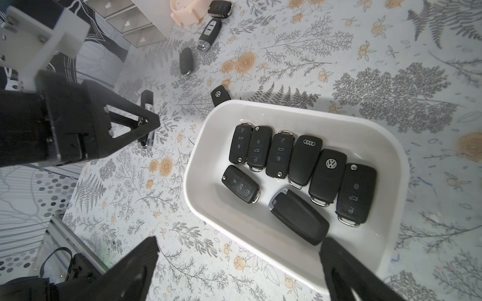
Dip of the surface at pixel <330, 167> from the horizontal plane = 1 degree
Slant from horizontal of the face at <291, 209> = 5 degrees
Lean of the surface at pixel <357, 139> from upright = 5 degrees
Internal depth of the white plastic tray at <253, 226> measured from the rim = 6.5 cm
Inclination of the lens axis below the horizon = 61 degrees
